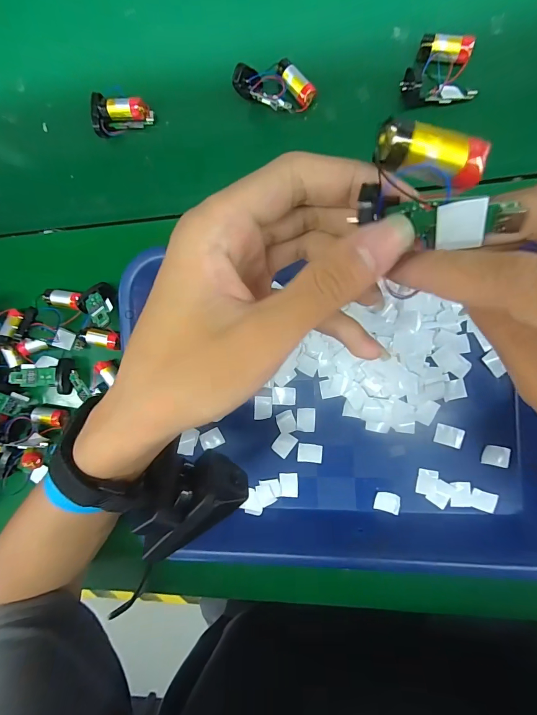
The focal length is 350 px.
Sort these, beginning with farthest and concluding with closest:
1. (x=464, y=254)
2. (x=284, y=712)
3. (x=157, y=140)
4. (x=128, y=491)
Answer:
(x=157, y=140) → (x=284, y=712) → (x=128, y=491) → (x=464, y=254)

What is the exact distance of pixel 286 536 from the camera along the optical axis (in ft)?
0.963

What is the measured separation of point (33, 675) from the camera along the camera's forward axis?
19.3 centimetres

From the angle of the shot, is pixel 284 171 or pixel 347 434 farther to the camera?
pixel 347 434

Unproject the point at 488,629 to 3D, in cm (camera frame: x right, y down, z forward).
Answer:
(17.9, 22.2, 28.4)

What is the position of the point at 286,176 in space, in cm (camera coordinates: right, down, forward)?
(0.7, -6.5, 12.6)

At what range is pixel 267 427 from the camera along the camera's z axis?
29.7 cm

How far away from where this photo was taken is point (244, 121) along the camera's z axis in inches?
12.03

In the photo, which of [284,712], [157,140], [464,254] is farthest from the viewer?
[157,140]

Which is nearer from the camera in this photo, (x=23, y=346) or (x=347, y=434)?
(x=347, y=434)

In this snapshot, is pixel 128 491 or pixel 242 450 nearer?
pixel 128 491

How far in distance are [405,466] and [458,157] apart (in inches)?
9.14

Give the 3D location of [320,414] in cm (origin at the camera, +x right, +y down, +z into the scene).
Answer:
(4.4, 4.8, 29.0)

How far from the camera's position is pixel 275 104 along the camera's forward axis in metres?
0.272

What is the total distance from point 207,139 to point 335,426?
0.274 metres

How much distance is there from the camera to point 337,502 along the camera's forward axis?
293mm

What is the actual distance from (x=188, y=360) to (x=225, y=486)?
0.283 feet

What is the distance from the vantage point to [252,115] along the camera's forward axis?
304 mm

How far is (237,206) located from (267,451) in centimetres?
22.1

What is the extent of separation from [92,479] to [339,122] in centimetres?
31.7

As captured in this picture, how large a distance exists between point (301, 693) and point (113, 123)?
0.478m

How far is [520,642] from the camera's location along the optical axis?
0.268 m

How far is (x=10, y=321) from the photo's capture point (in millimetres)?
314
